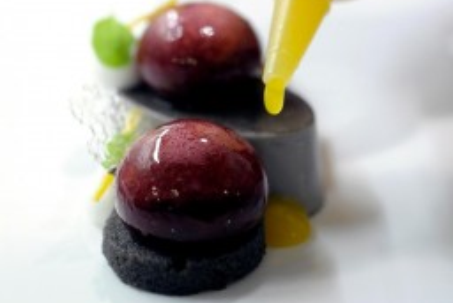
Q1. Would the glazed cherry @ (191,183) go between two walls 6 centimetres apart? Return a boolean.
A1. true

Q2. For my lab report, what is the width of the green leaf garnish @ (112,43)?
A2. It's about 0.9 centimetres across.

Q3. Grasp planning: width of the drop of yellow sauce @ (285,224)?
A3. Around 1.0 centimetres across.

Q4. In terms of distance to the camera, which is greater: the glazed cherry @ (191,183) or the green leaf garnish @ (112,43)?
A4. The green leaf garnish sits farther back.

